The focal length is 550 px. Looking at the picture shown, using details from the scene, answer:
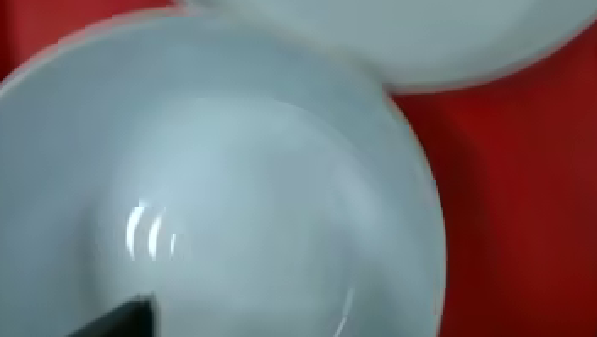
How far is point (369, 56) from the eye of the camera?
0.575 feet

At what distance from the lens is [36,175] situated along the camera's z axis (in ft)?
0.534

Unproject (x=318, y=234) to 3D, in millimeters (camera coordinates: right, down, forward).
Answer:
(7, 20, 170)

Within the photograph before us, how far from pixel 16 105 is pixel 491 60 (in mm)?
137

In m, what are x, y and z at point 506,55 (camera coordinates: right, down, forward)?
(0.068, -0.037, 0.169)

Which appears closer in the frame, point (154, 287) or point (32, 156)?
point (32, 156)

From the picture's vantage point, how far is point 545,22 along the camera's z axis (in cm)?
16.7

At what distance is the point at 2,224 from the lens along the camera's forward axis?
0.536 feet

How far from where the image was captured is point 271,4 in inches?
6.98

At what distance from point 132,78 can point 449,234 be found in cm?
10.8

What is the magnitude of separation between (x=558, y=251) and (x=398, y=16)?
9.6cm

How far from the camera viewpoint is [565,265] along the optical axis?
17.8cm

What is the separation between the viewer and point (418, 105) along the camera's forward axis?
0.586 feet

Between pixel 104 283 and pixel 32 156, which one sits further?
pixel 104 283

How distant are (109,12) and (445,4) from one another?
0.109 metres

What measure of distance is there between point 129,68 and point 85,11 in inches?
1.66

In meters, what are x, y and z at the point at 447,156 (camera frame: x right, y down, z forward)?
(0.050, -0.004, 0.179)

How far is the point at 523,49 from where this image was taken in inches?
6.55

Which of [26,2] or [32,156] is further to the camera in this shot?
[26,2]

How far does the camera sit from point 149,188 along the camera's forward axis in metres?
0.178
